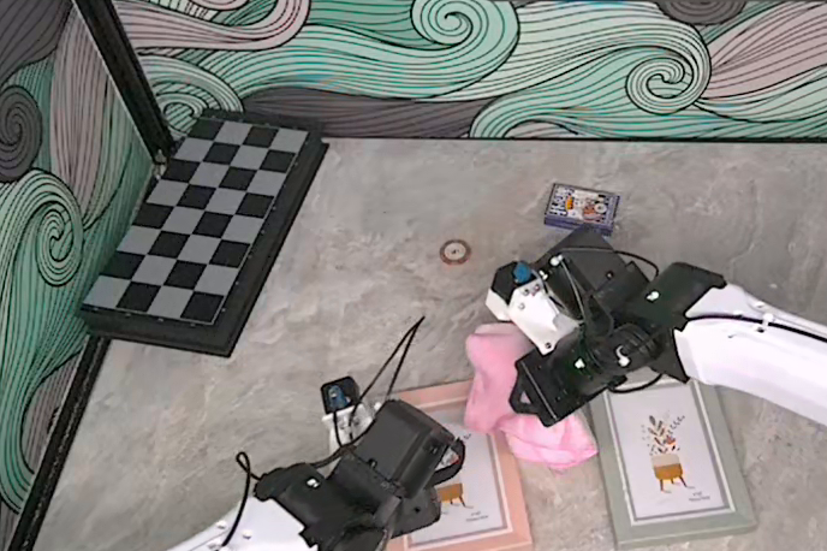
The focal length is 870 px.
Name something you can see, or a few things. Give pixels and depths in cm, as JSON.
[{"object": "black and grey chessboard", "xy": [188, 272], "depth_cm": 104.6}]
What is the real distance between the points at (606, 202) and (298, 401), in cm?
45.4
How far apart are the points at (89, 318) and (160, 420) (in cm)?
16.4
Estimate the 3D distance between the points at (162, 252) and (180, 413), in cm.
21.3
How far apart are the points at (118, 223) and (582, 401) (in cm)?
71.9
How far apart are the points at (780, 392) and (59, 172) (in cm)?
86.7
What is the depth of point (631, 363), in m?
0.66
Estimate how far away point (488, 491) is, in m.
0.90
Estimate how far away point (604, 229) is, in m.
1.13
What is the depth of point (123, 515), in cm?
89.5
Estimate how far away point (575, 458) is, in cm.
84.4
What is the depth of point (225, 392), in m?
0.99
